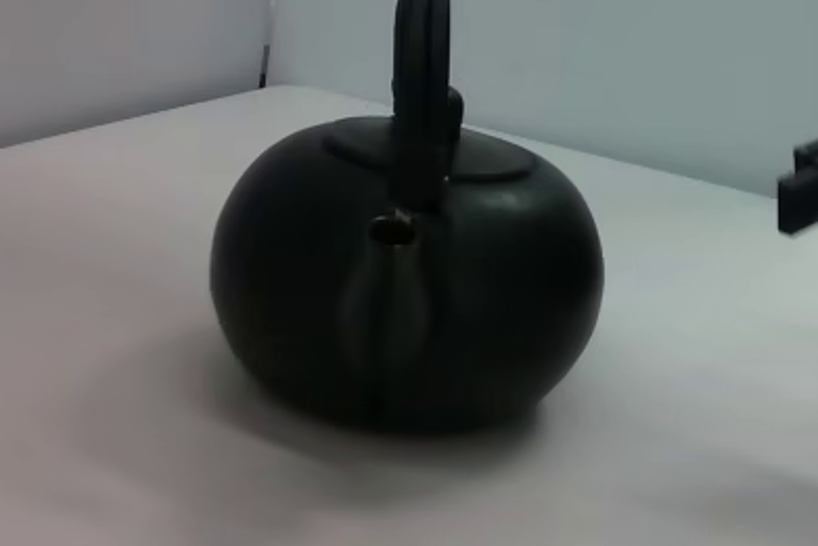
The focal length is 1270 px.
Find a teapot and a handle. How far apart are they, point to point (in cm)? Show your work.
Teapot: at (411, 281), depth ~ 36.4 cm
Handle: at (425, 55), depth ~ 39.0 cm
Offset across the image ~ 6.6 cm
Depth offset = 39.0 - 36.4 = 2.6 cm
Distance = sqrt(offset across the image**2 + depth offset**2) = sqrt(6.6**2 + 2.6**2) = 7.1 cm
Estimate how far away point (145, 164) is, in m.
0.661
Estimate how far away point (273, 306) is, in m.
0.393
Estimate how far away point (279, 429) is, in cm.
40.6
